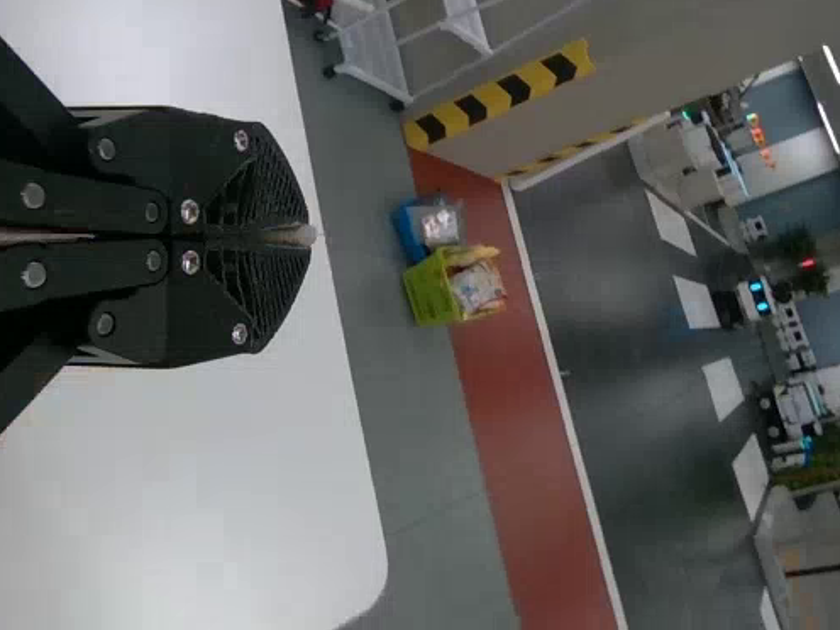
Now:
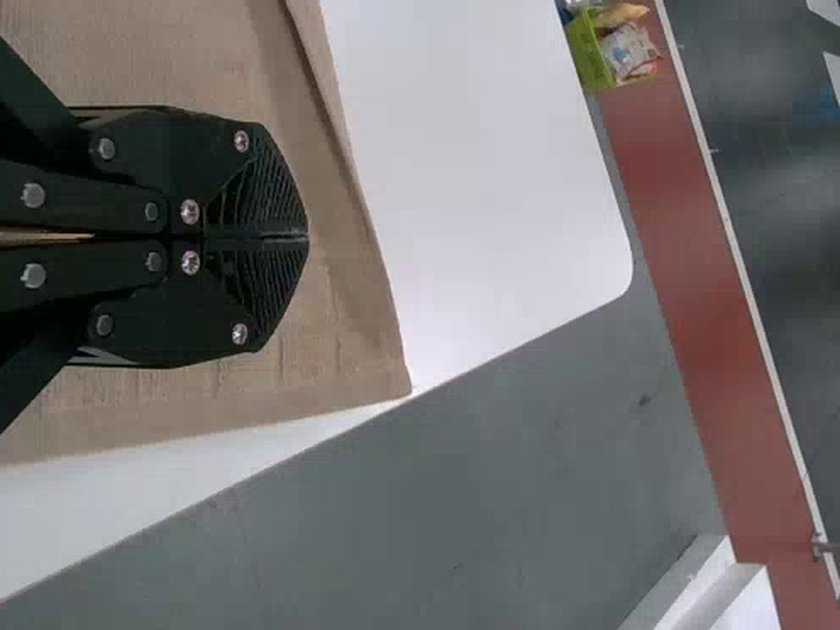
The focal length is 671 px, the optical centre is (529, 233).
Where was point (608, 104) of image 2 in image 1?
[457, 335]
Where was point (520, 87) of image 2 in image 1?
[295, 421]
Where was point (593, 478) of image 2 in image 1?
out of view
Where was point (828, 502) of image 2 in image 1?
out of view
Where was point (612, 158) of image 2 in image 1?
[460, 384]
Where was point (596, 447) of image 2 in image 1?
out of view
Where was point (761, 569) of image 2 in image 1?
out of view
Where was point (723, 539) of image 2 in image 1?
out of view
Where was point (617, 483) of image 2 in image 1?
out of view
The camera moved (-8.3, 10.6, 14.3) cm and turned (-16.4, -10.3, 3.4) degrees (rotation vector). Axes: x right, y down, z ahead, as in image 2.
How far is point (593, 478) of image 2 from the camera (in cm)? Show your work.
Match in image 1: out of view, so can't triangulate
Estimated depth ≈ 178.0 cm
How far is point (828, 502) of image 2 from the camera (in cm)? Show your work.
Match in image 1: out of view, so can't triangulate
Estimated depth ≈ 320.2 cm
